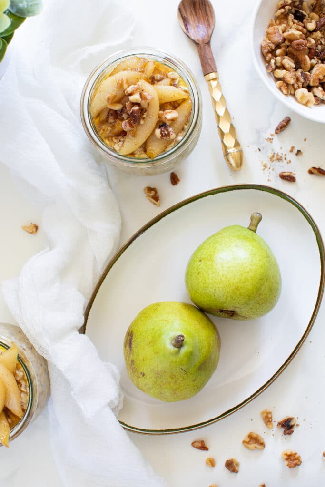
Input: Guess how far the green pear @ column 235, row 274 is from the lens.
1. 31 cm
2. 51 cm
Output: 2
Input: What's the distance from my viewpoint to the pear slice in second jar @ column 146, row 125?
1. 51 cm
2. 98 cm
Output: 1
Input: I want to know how far the gold spoon handle @ column 224, row 124 is from the camera.
1. 56 cm
2. 121 cm
Output: 1
Input: Straight-line distance, the surface at column 132, row 26 to the green pear @ column 235, row 274?
1. 98 cm
2. 46 cm
3. 22 cm
Output: 3
Input: What distance separates the overnight oats in jar @ column 142, row 111 from the camera?
1. 108 cm
2. 34 cm
3. 50 cm
4. 74 cm
Output: 3
